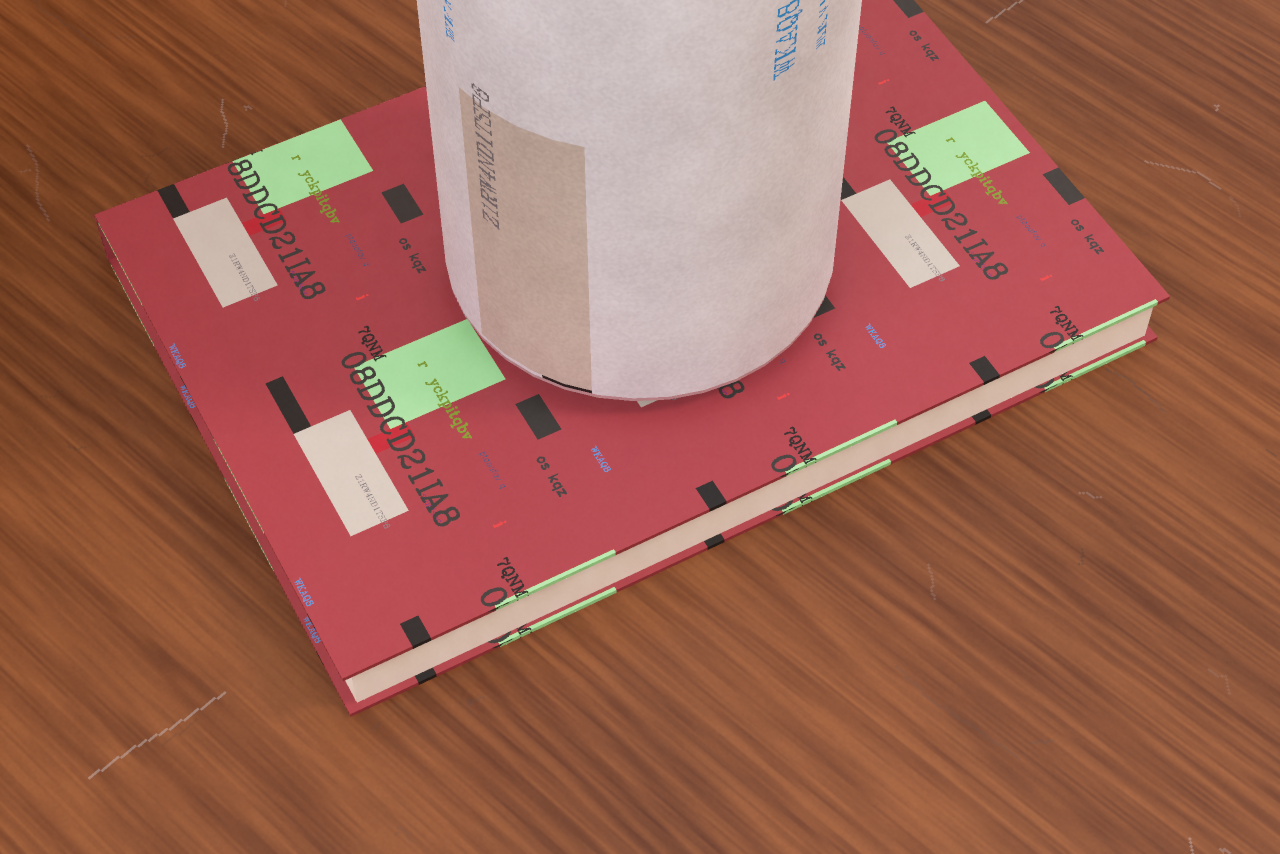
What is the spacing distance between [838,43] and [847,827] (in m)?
0.130

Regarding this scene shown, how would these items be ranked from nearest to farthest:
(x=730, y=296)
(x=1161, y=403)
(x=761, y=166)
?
(x=761, y=166), (x=730, y=296), (x=1161, y=403)

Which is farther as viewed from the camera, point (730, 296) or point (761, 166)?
point (730, 296)

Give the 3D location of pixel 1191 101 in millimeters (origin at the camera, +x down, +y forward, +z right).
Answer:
(-68, 482, 116)

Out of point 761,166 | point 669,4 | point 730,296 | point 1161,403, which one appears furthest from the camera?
point 1161,403

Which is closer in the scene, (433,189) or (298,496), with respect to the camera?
(298,496)

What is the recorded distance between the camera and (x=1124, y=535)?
0.420 m

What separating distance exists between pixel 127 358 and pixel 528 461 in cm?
8.7

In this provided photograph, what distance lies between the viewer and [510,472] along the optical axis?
411 millimetres

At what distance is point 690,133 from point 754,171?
18 millimetres

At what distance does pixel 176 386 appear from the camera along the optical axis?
0.438 meters

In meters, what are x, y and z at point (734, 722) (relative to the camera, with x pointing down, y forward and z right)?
(0.051, 0.398, 0.016)

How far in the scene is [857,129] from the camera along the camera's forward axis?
45.9 cm

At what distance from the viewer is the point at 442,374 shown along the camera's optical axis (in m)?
0.424

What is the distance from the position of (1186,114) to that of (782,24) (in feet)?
0.531

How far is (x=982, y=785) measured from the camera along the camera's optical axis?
391mm

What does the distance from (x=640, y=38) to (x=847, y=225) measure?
0.372 ft

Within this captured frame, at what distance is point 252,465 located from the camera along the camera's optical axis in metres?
0.412

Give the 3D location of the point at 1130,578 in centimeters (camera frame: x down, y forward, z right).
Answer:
(2.7, 41.4, 8.9)

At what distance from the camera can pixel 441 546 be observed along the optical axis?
0.402 m

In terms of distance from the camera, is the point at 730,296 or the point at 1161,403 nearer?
the point at 730,296

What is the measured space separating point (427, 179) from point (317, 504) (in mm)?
78

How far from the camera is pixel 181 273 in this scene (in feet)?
1.436
